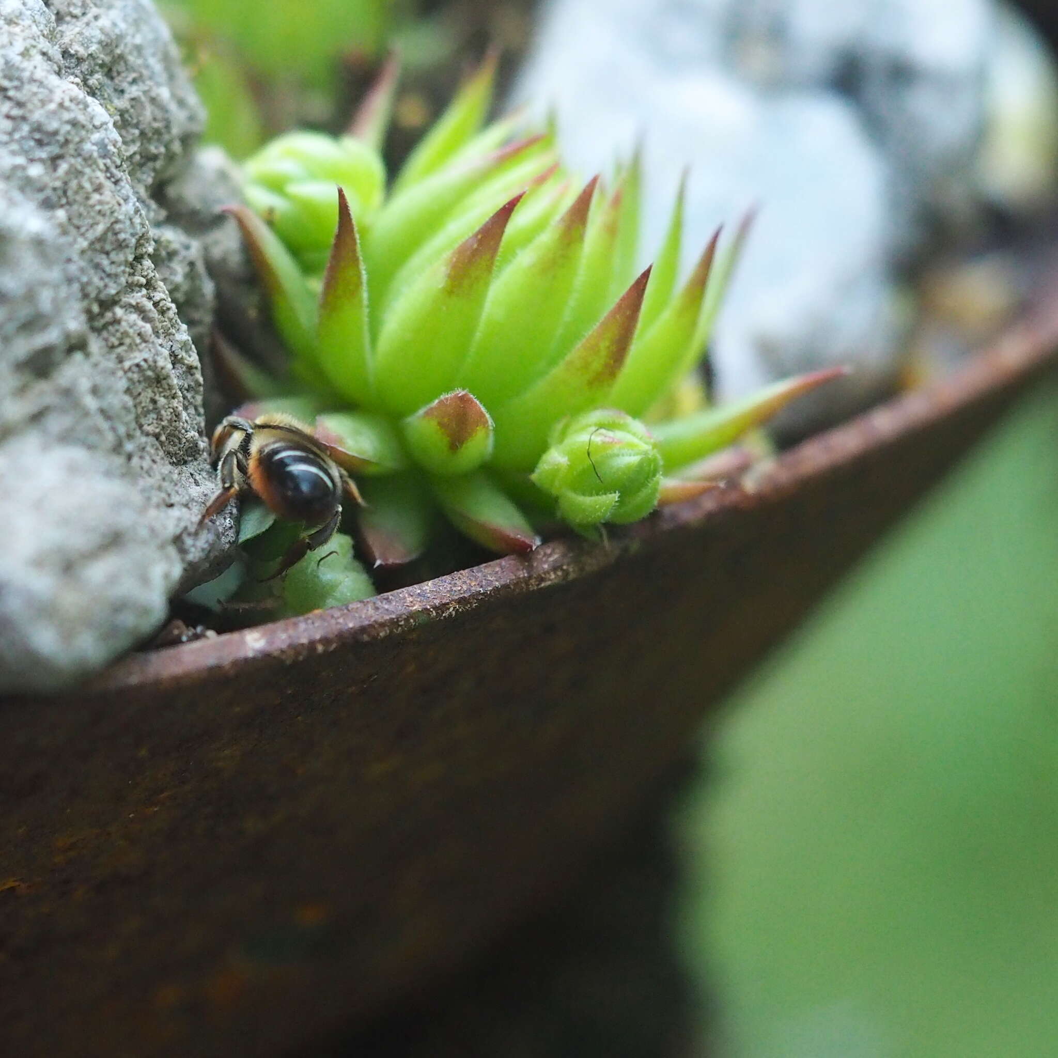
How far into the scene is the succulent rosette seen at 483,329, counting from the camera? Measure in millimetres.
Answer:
121 millimetres.
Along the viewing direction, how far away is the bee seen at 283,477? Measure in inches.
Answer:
4.2 inches.
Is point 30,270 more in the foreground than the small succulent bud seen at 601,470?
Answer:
Yes.
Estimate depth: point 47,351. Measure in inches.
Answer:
3.8 inches.
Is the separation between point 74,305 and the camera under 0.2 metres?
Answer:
Yes.
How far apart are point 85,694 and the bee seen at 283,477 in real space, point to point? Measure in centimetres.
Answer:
2.2 centimetres.
